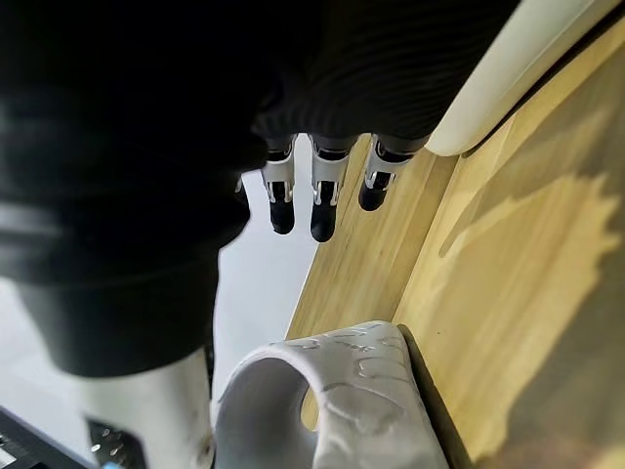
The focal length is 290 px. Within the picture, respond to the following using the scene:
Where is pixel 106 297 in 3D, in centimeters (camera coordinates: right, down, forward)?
(-3.0, 0.8, 4.5)

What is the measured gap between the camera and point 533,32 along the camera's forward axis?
10.3 cm

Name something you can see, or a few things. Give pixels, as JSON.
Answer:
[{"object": "grey slipper", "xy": [337, 411]}]

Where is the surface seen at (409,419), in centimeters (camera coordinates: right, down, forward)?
(4.3, 7.0, 12.0)

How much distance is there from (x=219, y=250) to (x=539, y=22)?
134 millimetres

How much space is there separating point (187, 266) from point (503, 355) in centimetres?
6.7

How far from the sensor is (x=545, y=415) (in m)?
0.060

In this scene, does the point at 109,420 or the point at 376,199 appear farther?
the point at 376,199

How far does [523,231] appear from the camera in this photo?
75 mm

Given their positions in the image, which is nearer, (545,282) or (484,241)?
(545,282)

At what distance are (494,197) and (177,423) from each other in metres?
0.119

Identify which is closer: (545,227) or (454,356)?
(545,227)

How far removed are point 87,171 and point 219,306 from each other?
0.986 ft

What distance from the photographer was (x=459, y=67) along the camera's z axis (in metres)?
0.072

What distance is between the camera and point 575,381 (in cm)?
6.2

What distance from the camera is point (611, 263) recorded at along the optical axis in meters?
0.045

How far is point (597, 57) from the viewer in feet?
0.256

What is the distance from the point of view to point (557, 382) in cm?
6.3
